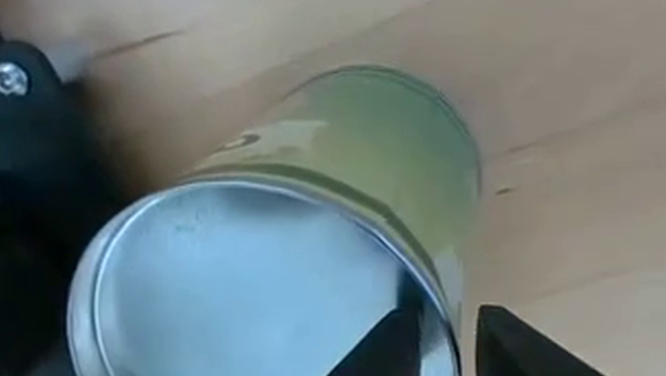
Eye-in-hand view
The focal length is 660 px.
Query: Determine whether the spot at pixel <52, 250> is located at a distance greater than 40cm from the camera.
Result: No
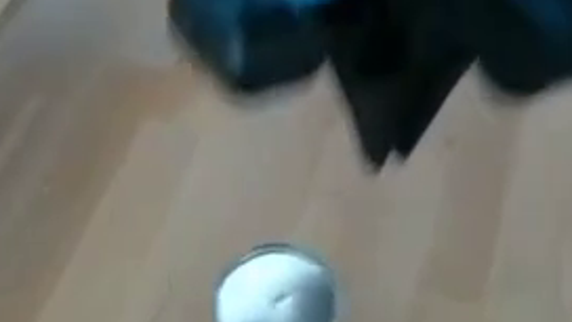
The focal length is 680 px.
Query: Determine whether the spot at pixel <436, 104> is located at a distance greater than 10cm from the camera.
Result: Yes
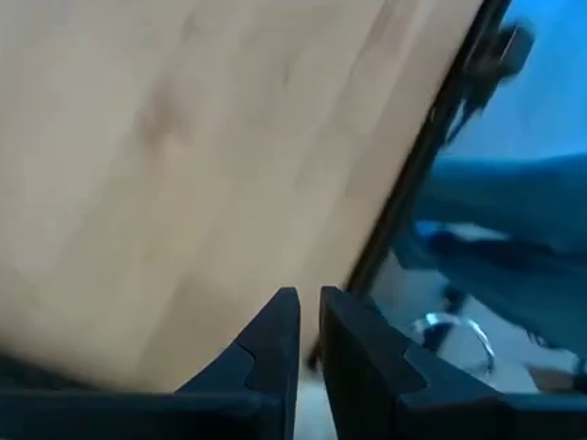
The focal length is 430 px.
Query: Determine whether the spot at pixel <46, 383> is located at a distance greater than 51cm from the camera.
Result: No
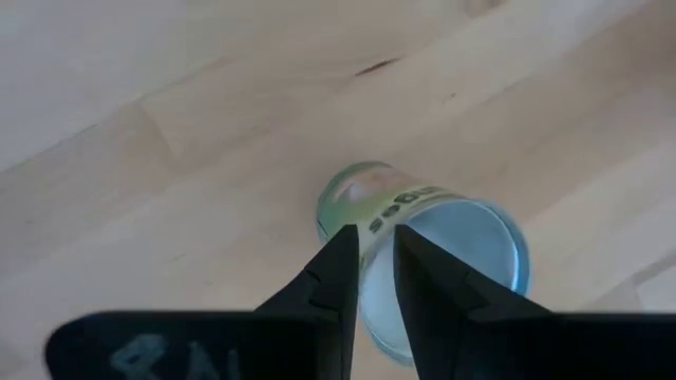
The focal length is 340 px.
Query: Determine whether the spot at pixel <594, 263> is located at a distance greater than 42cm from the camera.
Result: No
